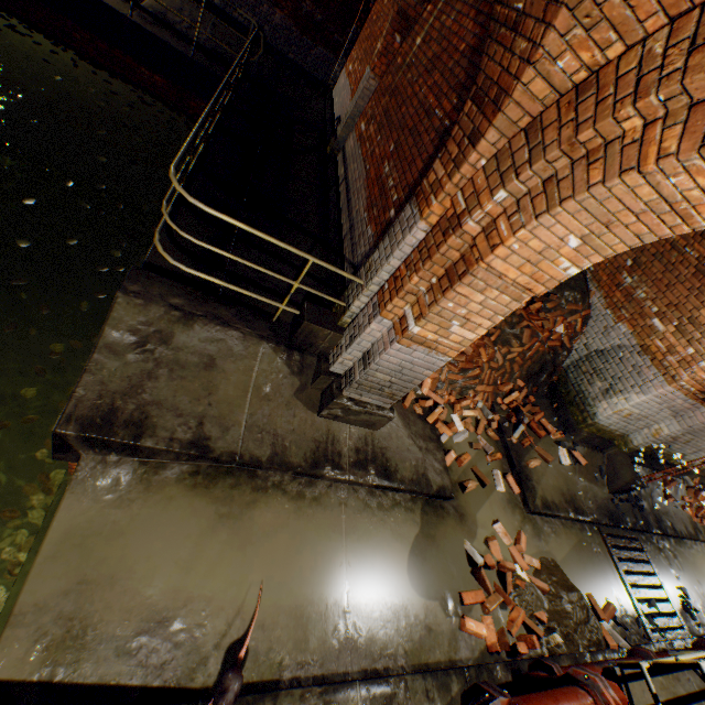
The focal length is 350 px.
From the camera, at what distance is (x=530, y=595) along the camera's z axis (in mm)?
4398

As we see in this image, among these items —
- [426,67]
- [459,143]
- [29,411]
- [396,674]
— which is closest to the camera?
[459,143]

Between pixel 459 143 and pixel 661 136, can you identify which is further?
pixel 459 143

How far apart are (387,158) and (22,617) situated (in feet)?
19.2

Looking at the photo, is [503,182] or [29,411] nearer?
[503,182]

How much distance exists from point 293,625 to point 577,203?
383 centimetres

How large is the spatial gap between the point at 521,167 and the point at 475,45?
241 cm

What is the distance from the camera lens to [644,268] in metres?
6.39

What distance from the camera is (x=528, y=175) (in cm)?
236

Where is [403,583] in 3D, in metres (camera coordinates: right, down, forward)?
(0.54, 2.45, 3.74)

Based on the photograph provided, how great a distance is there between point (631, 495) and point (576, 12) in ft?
28.0

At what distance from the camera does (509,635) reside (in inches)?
161

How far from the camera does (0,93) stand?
833 cm

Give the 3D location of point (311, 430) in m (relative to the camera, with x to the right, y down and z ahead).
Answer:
(-0.47, 0.89, 4.02)

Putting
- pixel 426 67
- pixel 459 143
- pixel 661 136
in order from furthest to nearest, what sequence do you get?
1. pixel 426 67
2. pixel 459 143
3. pixel 661 136

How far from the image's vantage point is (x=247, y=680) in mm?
2629

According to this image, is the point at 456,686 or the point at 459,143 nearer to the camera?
the point at 459,143

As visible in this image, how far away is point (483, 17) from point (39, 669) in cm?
678

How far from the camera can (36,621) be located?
241 cm

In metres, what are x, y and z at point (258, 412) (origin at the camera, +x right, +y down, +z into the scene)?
(-1.01, 0.64, 3.77)

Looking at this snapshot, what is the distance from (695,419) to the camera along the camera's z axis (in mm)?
6227

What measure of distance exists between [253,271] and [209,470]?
264 centimetres

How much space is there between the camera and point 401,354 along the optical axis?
351cm
